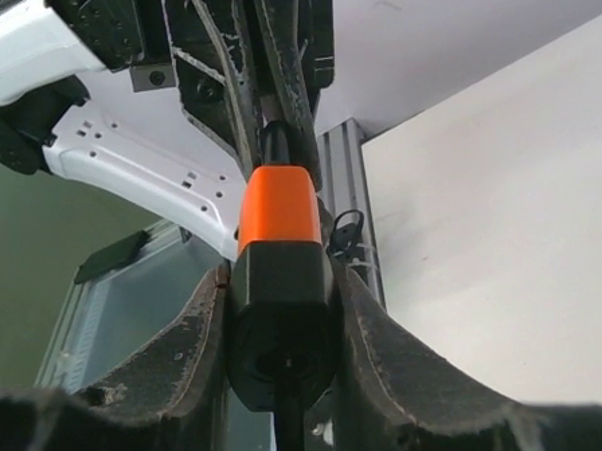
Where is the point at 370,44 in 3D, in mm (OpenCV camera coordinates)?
(88, -231, 736)

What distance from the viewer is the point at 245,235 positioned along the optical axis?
0.125m

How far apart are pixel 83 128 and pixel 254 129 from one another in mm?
396

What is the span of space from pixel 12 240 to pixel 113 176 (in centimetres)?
99.2

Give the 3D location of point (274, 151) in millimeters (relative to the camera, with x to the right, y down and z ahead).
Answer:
(-7, -19, 149)

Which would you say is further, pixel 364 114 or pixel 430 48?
pixel 364 114

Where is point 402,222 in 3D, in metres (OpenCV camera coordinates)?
(0.109, -0.004, 0.627)

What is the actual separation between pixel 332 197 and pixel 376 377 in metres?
0.639

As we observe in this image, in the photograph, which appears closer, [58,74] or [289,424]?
[289,424]

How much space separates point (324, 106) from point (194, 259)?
0.284m

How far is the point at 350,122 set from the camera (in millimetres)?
809

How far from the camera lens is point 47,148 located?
49.2 centimetres

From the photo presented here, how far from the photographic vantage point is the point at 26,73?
415 mm

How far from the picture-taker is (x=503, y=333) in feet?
1.559

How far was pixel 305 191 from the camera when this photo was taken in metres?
0.132

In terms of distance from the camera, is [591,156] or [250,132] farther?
[591,156]

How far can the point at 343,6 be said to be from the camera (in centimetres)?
70.3

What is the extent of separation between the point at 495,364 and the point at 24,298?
1.296 metres

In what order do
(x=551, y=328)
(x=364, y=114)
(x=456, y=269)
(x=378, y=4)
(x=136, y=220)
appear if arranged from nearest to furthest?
(x=551, y=328)
(x=456, y=269)
(x=378, y=4)
(x=364, y=114)
(x=136, y=220)

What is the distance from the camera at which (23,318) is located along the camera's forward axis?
1.472 metres

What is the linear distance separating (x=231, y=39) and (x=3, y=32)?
300mm

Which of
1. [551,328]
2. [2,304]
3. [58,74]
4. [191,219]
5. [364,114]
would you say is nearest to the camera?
[58,74]

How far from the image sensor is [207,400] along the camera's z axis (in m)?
0.079
